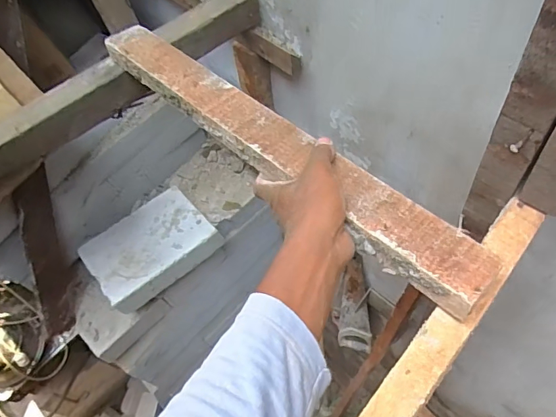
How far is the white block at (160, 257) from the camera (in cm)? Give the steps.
Endpoints: (98, 284), (203, 215)
Actual size ≈ 30.9 cm
Size in pixels = √((203 - 98)² + (284 - 215)²) = 126 px
Focal length ≈ 450 px
Distance from the camera = focal length · actual size / size in pixels = 450 · 30.9 / 126 = 110.4 cm
